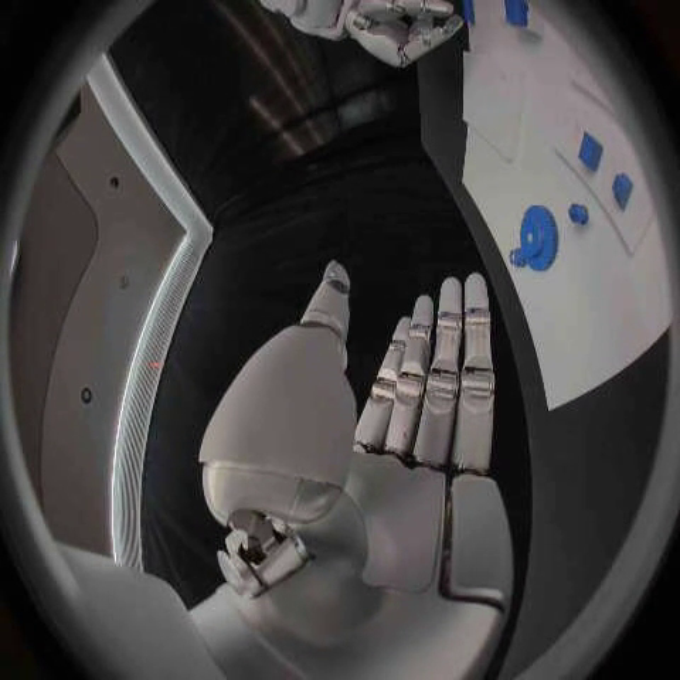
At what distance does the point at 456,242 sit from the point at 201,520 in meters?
1.481

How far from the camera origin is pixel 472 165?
0.237 m

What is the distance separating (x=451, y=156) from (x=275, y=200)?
1.285m

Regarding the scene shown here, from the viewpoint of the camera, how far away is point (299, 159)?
3.397 ft

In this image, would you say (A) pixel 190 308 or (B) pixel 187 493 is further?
(A) pixel 190 308

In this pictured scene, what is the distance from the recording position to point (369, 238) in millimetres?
823

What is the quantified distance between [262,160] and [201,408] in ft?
4.256

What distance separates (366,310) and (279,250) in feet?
2.006

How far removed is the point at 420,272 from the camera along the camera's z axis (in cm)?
69.3

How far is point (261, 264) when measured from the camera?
995 mm

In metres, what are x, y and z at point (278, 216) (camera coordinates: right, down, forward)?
(-0.426, -0.661, 1.126)

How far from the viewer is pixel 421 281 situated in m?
0.678

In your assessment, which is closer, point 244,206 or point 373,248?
point 373,248

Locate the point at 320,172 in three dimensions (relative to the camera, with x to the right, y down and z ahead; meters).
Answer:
(-0.145, -0.896, 1.082)

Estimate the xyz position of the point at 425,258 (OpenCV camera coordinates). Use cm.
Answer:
(33.5, -26.6, 70.5)

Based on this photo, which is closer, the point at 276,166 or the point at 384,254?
the point at 384,254

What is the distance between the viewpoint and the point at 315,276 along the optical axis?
83.6 cm

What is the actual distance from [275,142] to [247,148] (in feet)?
0.698

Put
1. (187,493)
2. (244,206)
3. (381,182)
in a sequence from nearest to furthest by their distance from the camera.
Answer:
(187,493)
(381,182)
(244,206)

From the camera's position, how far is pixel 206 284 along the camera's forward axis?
3.759ft

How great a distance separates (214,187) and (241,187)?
261 mm

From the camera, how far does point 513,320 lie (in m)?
0.218

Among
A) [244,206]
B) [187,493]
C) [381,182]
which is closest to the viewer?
[187,493]
